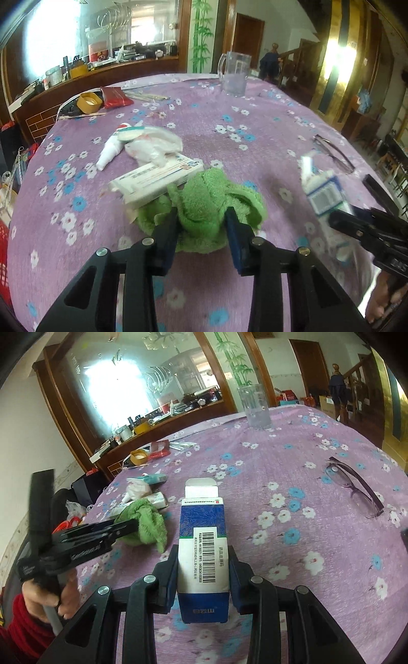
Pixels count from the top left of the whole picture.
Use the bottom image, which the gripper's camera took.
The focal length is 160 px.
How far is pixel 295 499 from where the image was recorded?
0.194m

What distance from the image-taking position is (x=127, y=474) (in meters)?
0.564

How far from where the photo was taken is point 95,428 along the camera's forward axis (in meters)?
1.123

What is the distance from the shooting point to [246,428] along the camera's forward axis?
46.1cm

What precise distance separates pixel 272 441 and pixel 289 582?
13.45 inches

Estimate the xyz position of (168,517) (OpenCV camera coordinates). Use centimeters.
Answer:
(-5.6, 1.5, 27.0)

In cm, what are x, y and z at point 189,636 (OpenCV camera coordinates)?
(-1.2, 12.6, 11.6)

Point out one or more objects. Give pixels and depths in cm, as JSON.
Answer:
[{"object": "cloth", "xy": [146, 521], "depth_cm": 20.5}]

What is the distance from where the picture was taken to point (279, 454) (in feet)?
0.939

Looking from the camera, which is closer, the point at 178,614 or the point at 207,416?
the point at 178,614

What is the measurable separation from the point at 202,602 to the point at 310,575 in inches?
4.43

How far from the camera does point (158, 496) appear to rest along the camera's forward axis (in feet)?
0.914

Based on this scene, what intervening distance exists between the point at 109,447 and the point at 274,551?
1.324 m

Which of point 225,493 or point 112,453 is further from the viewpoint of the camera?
point 112,453

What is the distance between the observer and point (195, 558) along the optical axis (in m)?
0.099

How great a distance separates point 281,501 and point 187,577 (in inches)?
6.81

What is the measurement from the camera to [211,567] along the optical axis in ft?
0.312

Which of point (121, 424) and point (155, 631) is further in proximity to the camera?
point (121, 424)
